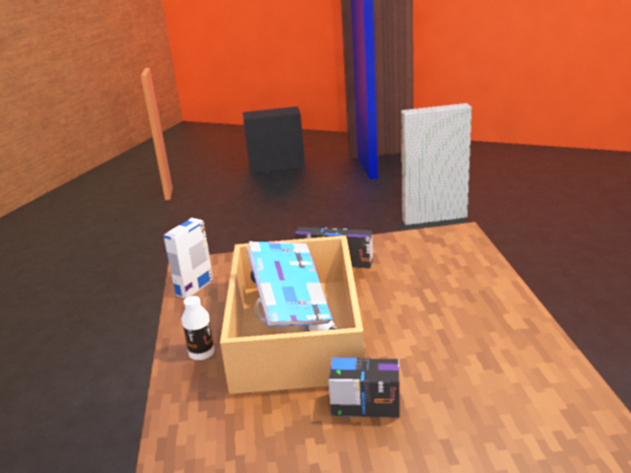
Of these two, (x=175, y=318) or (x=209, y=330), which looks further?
(x=175, y=318)

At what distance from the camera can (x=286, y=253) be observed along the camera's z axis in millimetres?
1341

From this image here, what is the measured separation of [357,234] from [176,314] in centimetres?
47.2

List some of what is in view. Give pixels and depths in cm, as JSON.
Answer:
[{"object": "bottle", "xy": [197, 329], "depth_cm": 128.0}, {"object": "box", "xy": [365, 387], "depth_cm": 110.3}, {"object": "book", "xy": [288, 284], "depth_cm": 128.8}]

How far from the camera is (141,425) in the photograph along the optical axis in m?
2.22

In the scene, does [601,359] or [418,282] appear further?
[601,359]

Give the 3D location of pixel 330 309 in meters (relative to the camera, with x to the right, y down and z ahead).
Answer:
(0.034, 0.165, 1.436)

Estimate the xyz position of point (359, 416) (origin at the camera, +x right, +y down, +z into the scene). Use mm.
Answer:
(78, 320, 1135)

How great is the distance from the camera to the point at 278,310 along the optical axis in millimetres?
1234

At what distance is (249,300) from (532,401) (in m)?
0.66

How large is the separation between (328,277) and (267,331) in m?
0.23

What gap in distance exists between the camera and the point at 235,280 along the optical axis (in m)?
1.35

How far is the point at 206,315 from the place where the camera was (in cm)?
129.1

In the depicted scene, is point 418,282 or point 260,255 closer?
point 260,255

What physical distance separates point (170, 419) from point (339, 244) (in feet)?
1.83

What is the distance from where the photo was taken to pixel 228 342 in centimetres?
115.9

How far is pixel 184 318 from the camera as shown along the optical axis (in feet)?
4.20

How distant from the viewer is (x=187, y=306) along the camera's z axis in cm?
127.0
